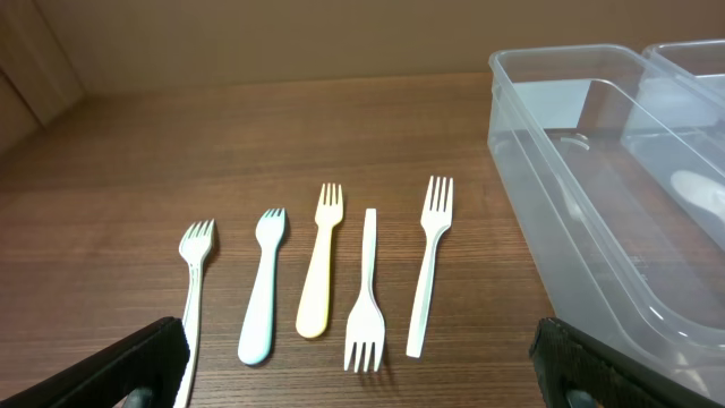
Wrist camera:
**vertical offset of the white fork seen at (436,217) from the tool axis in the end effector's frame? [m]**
down by 0.085

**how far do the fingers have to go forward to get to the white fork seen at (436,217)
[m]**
0.226

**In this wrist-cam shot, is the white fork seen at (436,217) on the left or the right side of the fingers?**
right

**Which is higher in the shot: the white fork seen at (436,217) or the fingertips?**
the white fork seen at (436,217)

